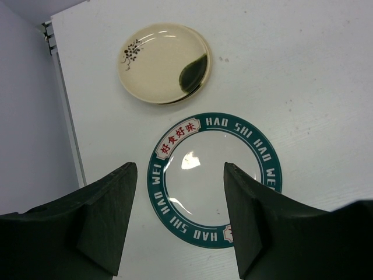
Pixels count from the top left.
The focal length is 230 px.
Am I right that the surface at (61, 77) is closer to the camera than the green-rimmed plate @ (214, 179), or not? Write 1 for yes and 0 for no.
0
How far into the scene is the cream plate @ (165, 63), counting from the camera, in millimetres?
390 mm.
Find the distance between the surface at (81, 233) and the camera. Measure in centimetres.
7.4 cm.
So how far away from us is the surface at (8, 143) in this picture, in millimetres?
333 mm.
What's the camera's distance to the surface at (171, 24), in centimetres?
39.3 cm.
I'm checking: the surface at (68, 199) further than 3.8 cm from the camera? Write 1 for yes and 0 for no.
1
